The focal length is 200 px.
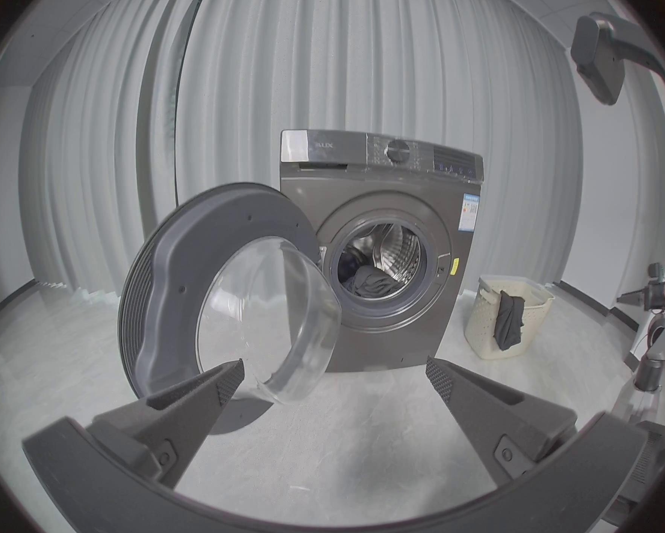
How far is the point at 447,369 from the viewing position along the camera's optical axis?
7.8cm

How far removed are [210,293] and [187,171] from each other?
3.529 feet

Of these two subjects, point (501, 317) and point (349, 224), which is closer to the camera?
point (349, 224)

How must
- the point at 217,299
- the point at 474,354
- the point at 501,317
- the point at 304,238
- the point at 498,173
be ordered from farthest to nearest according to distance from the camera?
1. the point at 498,173
2. the point at 474,354
3. the point at 501,317
4. the point at 304,238
5. the point at 217,299

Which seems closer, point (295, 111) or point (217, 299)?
point (217, 299)

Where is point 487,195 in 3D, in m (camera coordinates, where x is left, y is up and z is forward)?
(-1.064, 0.483, 1.067)

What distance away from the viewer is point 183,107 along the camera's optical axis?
700mm

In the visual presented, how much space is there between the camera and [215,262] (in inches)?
8.48

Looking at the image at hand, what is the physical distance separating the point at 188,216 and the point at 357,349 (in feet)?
2.200

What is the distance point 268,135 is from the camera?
2.914 ft

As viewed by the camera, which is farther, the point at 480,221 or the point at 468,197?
the point at 480,221

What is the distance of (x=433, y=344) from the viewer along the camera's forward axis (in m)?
0.712

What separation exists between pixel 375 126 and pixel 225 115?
2.644 ft

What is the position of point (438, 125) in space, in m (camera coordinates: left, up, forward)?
(-0.603, 0.796, 0.869)

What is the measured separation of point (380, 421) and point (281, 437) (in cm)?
33.0

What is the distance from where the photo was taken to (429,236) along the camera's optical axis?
550mm

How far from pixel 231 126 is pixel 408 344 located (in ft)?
4.387

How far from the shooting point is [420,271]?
623 mm

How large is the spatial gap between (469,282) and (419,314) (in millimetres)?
1044

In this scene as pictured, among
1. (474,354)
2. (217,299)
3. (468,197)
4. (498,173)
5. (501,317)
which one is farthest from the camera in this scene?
(498,173)

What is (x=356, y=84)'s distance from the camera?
797 millimetres

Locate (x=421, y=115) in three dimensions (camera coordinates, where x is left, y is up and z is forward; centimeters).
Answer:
(-52.2, 87.9, 89.2)

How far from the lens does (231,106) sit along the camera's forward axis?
770 millimetres
